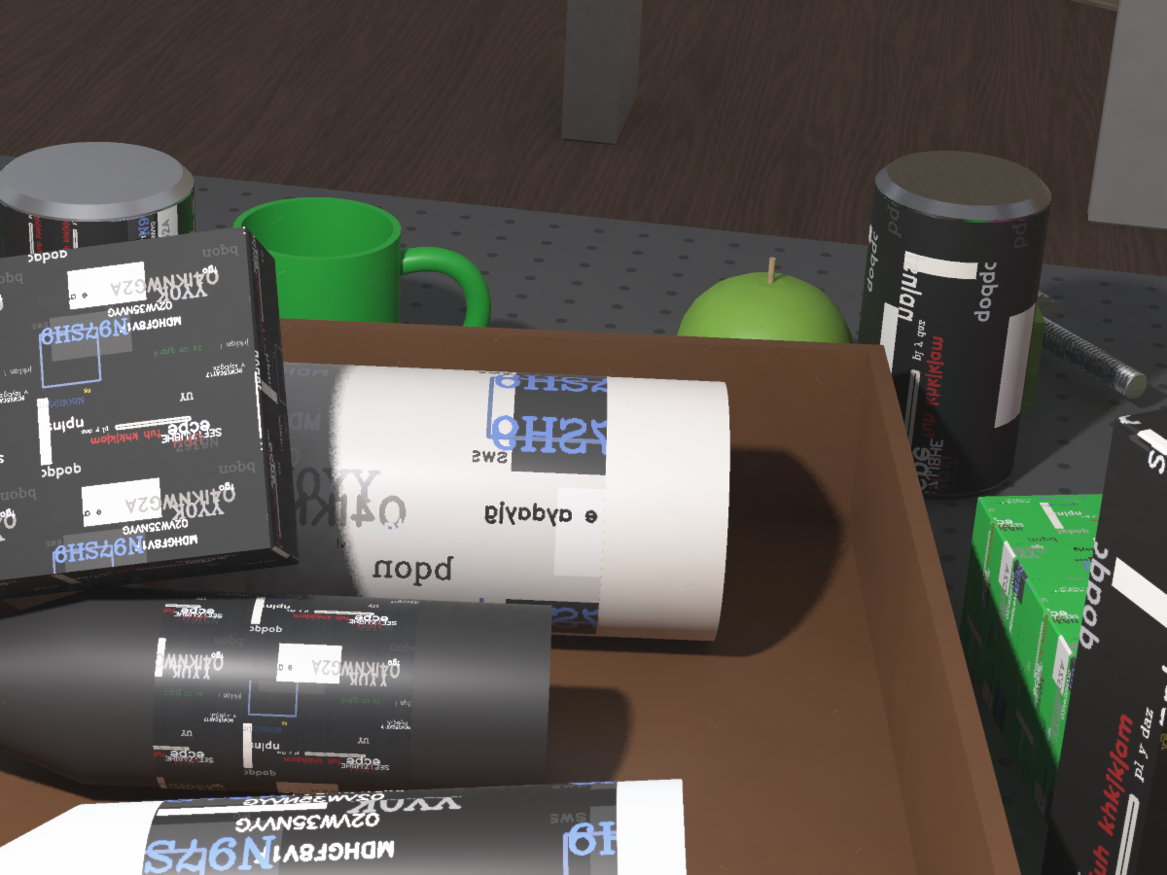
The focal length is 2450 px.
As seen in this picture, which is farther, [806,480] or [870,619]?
[806,480]

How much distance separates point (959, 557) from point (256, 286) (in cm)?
31.1

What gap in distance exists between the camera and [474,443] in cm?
79.2

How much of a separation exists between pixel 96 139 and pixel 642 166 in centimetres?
69.6

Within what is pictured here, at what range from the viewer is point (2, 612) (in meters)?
0.837

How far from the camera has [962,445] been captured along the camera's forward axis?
93.5 centimetres

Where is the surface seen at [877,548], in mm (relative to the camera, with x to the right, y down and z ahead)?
(101, 38, 842)

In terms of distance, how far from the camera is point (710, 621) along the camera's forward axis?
808 mm

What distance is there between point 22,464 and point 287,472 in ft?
0.256

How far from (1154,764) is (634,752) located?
192 mm

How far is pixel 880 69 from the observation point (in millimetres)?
3537

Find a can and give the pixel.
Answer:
(956, 308)

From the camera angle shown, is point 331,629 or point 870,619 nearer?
point 331,629

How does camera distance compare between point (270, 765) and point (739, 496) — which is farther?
point (739, 496)

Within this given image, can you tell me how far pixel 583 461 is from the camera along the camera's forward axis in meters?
0.792

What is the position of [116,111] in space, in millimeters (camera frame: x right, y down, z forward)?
(-614, -428, 3223)

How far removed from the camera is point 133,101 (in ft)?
10.695

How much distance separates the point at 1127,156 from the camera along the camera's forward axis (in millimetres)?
2983
